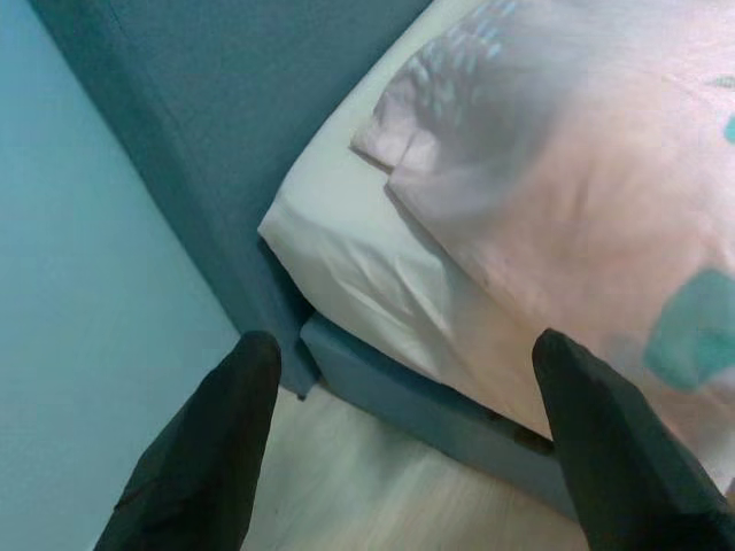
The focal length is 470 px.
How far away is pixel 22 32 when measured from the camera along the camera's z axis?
345 mm

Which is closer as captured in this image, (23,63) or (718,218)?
(718,218)

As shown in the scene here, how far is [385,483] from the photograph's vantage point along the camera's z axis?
70.5 centimetres

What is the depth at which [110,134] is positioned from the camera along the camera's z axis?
42.7 cm

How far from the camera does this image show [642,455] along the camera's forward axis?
0.07 meters

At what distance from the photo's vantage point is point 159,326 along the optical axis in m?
0.56

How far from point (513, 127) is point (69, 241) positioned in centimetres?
39.8

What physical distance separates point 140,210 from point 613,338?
44.7cm

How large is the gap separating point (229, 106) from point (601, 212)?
1.062 feet

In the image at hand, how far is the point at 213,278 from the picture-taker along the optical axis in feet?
1.93

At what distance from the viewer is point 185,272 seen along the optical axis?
56.9 centimetres

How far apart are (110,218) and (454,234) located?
1.118 feet

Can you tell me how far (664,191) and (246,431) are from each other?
0.22m

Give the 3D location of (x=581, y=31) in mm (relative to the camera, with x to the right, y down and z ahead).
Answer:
(118, -137, 261)

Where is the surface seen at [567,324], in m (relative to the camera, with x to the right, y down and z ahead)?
(0.121, 0.030, 0.288)

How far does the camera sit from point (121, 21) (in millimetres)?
323

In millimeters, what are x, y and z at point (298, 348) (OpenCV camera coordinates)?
(-105, 106, 681)

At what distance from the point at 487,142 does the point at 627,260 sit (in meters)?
0.11

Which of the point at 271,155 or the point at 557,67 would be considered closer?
the point at 557,67

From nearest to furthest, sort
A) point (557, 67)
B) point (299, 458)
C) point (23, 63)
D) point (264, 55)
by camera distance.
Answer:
1. point (557, 67)
2. point (23, 63)
3. point (264, 55)
4. point (299, 458)

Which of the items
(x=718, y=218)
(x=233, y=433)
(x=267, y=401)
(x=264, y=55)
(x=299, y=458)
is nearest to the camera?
(x=233, y=433)

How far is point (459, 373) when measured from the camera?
42.4 centimetres

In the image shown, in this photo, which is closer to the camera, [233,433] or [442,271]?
[233,433]
